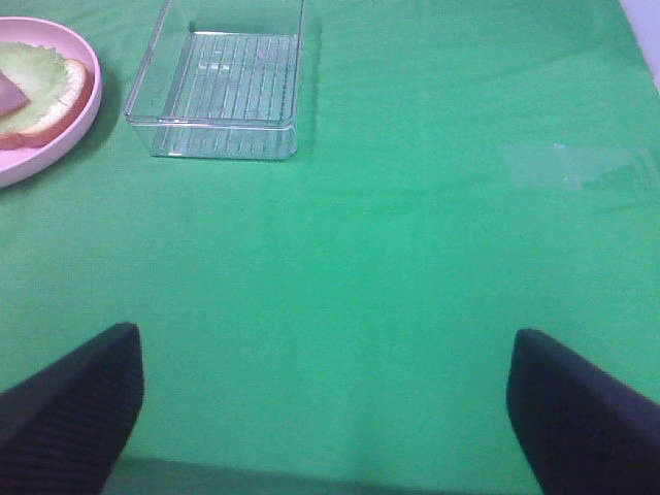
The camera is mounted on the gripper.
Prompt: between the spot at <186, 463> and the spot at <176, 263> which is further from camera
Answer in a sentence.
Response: Between the spot at <186, 463> and the spot at <176, 263>, the greater distance from the camera belongs to the spot at <176, 263>.

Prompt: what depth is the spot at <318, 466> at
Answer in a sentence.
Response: From where the picture was taken, the spot at <318, 466> is about 29.8cm away.

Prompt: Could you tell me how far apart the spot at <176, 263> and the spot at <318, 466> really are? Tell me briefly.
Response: The spot at <176, 263> and the spot at <318, 466> are 17.0cm apart.

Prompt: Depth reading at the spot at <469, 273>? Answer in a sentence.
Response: The range from the camera to the spot at <469, 273> is 36.8cm.

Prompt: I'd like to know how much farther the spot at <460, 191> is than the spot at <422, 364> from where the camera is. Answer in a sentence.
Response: From the camera, the spot at <460, 191> is more distant than the spot at <422, 364> by 8.0cm.

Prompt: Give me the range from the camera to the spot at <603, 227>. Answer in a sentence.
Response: Looking through the camera, the spot at <603, 227> is about 39.1cm away.

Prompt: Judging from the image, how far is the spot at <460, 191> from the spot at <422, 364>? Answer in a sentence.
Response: The distance separating the spot at <460, 191> and the spot at <422, 364> is roughly 14.8cm.

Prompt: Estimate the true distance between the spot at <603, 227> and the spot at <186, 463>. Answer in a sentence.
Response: The real-world distance between the spot at <603, 227> and the spot at <186, 463> is approximately 33.2cm.

